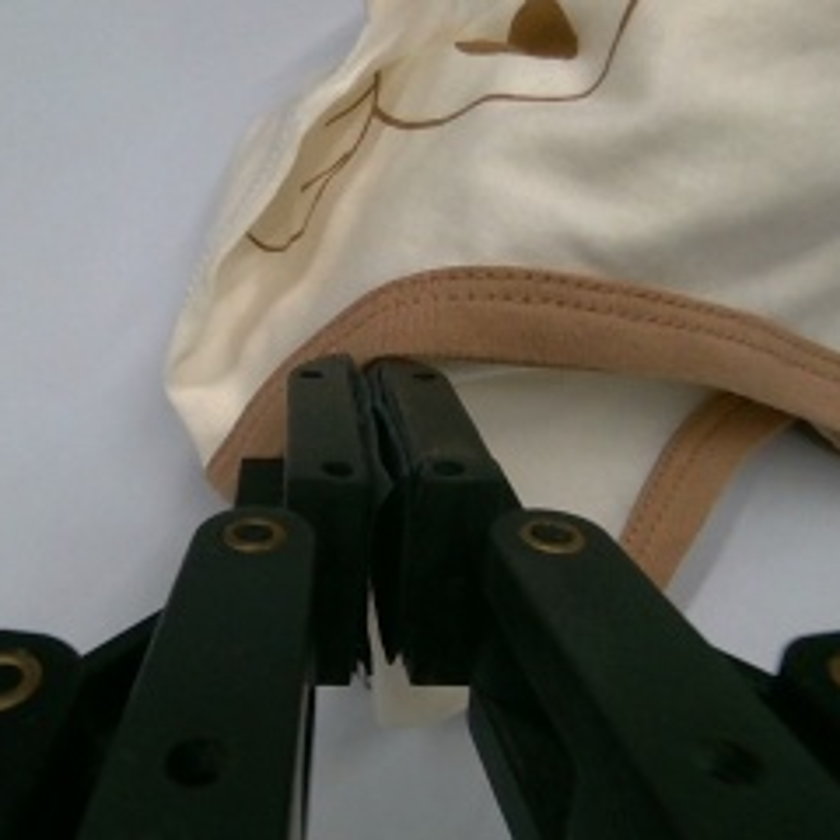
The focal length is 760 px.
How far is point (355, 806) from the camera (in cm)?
11.7
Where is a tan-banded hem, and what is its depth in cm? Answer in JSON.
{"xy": [726, 428], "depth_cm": 13.7}
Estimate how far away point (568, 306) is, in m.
0.110
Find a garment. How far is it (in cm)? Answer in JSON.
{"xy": [680, 211], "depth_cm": 12.0}
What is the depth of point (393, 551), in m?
0.088
